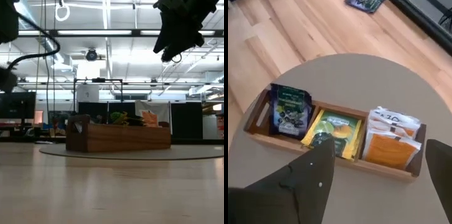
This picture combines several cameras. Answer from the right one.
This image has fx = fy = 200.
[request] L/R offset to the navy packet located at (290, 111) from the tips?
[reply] 122mm left.
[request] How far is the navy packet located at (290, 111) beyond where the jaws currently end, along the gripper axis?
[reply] ~189mm.
